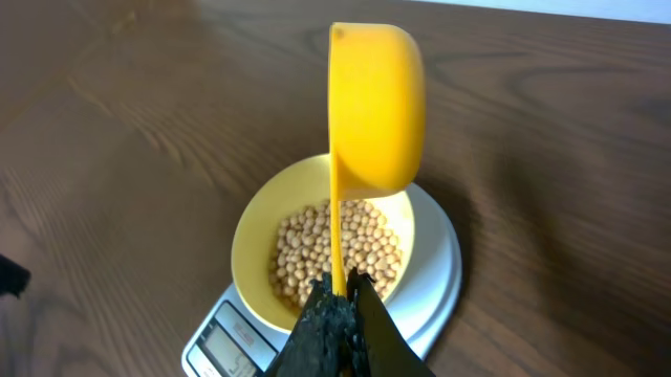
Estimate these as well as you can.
what is distance of the yellow scoop to the camera
In centimetres, please. Tell me briefly. Answer: Approximately 10.1 centimeters.
Which direction, left or right, aligns the end effector with the white scale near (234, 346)? Tell me briefly. Answer: From what I can see, left.
How far away is the pale yellow bowl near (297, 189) from the hand's fingertips, in centimetres? Tell me briefly. Answer: Roughly 16.1 centimeters.
Which way should the end effector shift to line up with the yellow scoop, left or right? Tell me briefly. Answer: Going by the photo, right.
Along the gripper's pointing direction, would the white scale lie beyond a 23 centimeters advance? Answer: nope
